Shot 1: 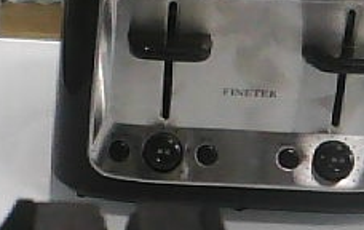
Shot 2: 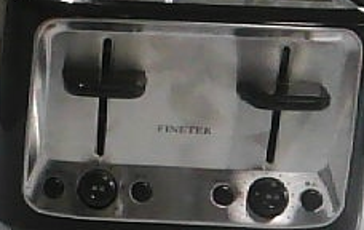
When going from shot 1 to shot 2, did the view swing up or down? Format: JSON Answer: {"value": "up"}
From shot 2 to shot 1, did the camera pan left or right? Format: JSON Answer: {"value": "left"}
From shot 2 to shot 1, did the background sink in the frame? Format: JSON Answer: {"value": "no"}
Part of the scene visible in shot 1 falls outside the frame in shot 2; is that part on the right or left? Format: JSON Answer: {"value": "left"}
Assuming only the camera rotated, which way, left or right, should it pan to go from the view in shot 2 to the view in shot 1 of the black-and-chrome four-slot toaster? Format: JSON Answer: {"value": "left"}
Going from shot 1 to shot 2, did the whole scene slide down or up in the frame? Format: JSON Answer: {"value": "down"}
